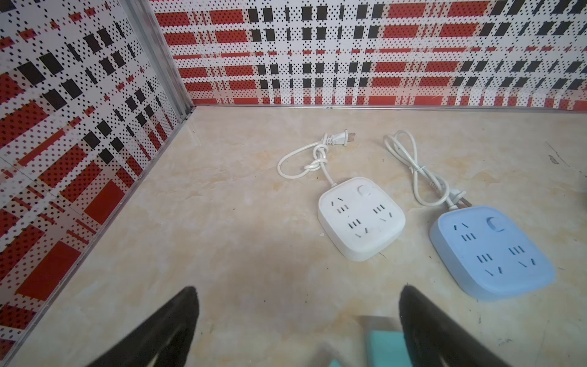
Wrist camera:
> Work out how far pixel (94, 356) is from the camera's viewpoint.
about 21.8 centimeters
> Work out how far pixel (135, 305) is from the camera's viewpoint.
about 24.6 centimeters
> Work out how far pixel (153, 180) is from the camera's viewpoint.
about 37.4 centimeters
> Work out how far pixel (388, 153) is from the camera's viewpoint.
about 39.5 centimeters
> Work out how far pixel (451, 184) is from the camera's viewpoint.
about 34.2 centimeters
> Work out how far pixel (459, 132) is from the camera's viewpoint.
about 42.8 centimeters
